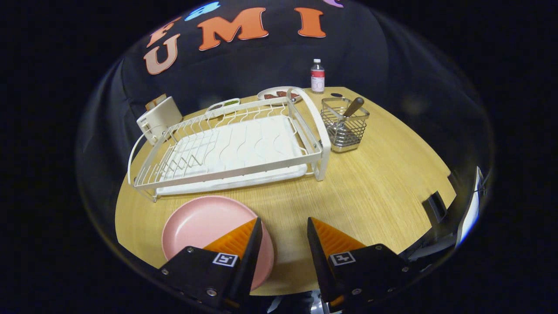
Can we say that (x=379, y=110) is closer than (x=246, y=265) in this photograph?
No

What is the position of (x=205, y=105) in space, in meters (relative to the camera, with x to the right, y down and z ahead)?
(-0.414, -0.351, 0.627)

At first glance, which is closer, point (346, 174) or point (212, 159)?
point (346, 174)

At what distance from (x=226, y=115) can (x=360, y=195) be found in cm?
48.9

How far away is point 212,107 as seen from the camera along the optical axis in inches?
20.18

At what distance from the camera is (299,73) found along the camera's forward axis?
582 millimetres

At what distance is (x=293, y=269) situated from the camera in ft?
0.44

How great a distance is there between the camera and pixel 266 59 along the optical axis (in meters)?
0.50

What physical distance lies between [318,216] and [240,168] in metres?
0.13

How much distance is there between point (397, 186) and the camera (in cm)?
20.3

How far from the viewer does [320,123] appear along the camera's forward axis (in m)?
0.18

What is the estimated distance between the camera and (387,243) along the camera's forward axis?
5.24 inches

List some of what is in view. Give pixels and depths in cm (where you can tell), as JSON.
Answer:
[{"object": "wooden table", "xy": [370, 192], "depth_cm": 20.6}, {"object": "spoon", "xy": [352, 107]}, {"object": "beige toaster", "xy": [158, 118]}, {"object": "white dish rack", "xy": [231, 148], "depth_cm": 31.3}, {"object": "small bottle", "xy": [317, 76], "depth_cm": 46.0}, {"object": "wire basket", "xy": [345, 124]}]

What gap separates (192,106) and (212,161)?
1.907ft

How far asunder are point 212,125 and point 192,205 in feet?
1.08

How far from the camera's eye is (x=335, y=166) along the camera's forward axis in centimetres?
25.7

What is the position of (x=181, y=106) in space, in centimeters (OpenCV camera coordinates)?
(-56.7, -36.2, 58.3)
